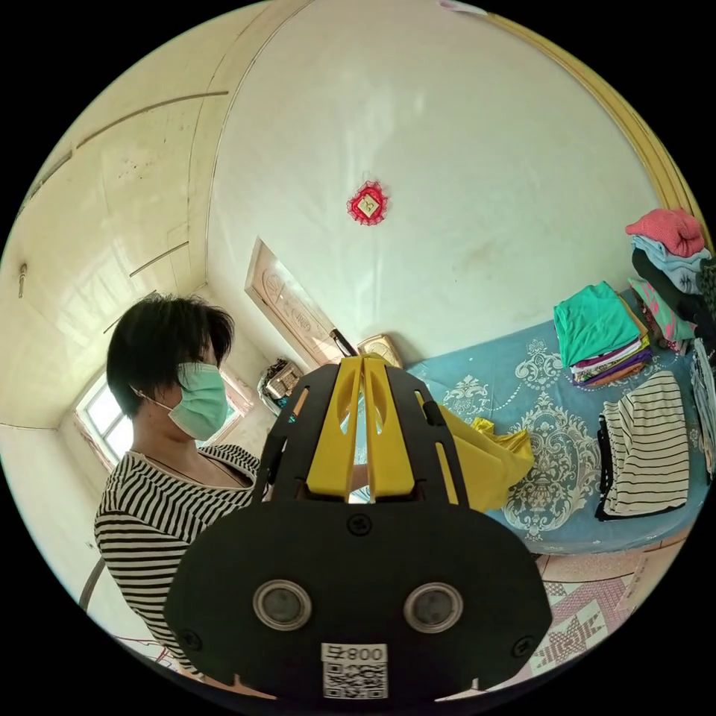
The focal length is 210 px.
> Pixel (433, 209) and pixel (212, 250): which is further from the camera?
pixel (212, 250)
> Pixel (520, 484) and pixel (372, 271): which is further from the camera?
pixel (372, 271)
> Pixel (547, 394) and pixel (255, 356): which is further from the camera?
pixel (255, 356)
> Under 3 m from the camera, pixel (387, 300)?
yep
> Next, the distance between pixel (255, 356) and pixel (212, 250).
2.15 m
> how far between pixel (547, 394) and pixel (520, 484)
0.42 m
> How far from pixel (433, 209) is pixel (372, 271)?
0.67 m
